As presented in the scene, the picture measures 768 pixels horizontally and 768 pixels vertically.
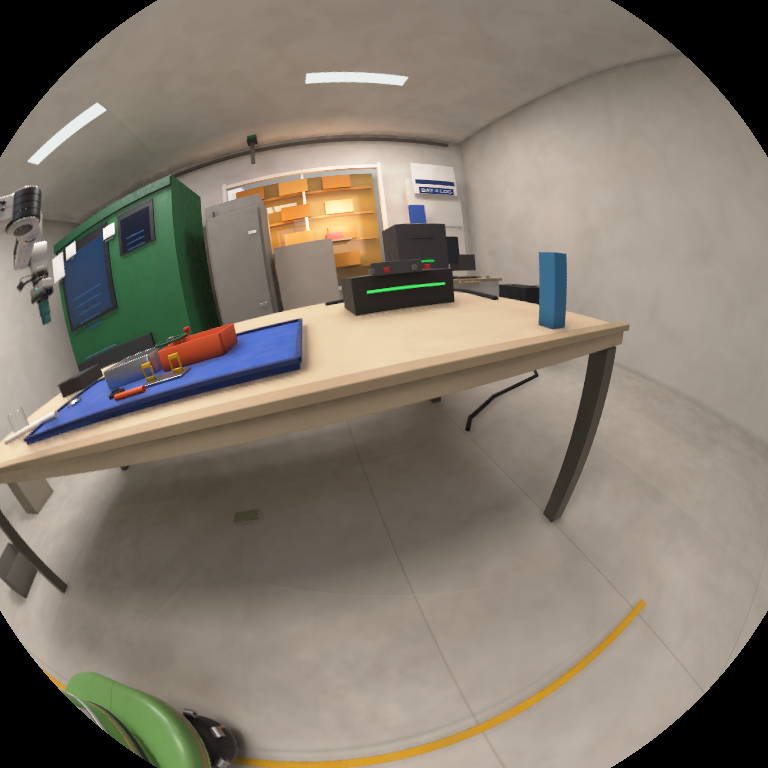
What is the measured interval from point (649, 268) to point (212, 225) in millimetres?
3881

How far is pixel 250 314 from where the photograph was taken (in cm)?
224.6

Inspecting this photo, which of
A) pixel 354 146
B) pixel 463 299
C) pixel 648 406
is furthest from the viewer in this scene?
pixel 354 146

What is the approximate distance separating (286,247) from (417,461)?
7.614 ft

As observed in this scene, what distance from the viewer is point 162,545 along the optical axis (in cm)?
79.4

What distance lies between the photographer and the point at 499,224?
3.011 metres

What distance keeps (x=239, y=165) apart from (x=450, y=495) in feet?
14.022

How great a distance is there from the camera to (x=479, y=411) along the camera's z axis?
160.9 cm

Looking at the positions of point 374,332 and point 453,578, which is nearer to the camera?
point 374,332

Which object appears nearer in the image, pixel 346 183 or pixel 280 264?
pixel 280 264

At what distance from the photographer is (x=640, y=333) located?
1.602 m

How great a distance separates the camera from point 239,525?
0.967 meters

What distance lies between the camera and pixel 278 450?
1.483m

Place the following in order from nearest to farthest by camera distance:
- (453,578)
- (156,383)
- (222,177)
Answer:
(156,383) → (453,578) → (222,177)

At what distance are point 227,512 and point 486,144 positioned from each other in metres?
4.770

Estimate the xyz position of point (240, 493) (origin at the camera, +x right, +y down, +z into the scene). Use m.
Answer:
(-0.730, 0.557, 1.156)

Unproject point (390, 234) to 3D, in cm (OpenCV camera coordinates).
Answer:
(4.1, -94.0, 151.2)

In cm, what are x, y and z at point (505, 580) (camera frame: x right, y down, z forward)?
(40.0, 64.6, 65.5)

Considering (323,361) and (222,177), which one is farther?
(222,177)

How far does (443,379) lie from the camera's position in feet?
1.323

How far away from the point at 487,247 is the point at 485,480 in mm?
3549

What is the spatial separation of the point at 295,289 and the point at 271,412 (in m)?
2.514

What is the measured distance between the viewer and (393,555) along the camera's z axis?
0.827 m
